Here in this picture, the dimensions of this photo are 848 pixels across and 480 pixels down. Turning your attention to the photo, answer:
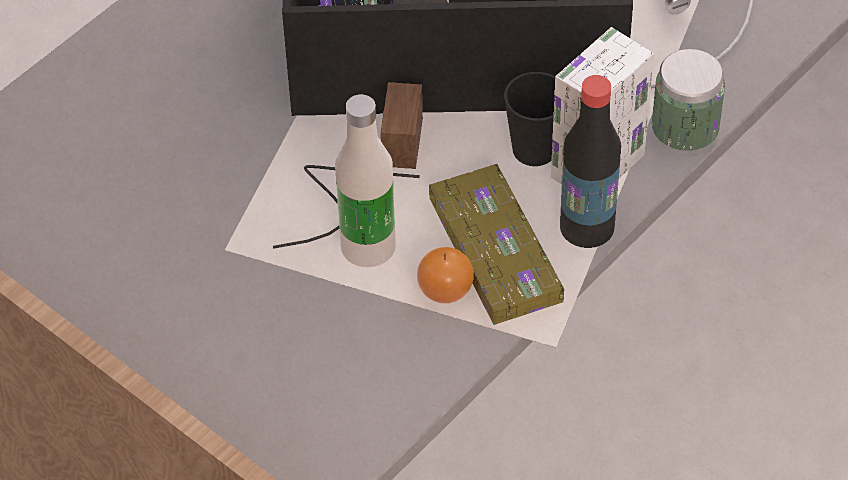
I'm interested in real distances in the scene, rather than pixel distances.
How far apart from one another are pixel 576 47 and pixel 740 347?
1.140m

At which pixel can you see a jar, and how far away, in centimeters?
(688, 100), 250.7 centimeters

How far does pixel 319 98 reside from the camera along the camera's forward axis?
2.593 m

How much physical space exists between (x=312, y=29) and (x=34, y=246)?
38.5cm

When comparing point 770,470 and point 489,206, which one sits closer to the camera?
point 489,206

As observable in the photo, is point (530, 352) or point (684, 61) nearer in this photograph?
point (684, 61)

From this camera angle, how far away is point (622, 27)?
2509mm

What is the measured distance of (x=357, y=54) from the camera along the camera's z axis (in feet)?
8.320

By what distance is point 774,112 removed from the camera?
3.853 metres

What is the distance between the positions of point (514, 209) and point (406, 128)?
0.151 metres

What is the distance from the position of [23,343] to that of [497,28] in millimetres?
615

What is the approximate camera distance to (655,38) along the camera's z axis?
2681mm

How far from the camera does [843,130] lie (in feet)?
12.555

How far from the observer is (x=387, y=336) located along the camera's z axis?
2425 millimetres

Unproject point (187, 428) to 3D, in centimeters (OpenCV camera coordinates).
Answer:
(-22.8, 18.2, 221.4)

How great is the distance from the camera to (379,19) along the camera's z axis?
98.12 inches

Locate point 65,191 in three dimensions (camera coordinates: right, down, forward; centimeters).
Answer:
(-39.9, -5.4, 255.3)

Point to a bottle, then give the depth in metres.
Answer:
(591, 169), 2.387 metres
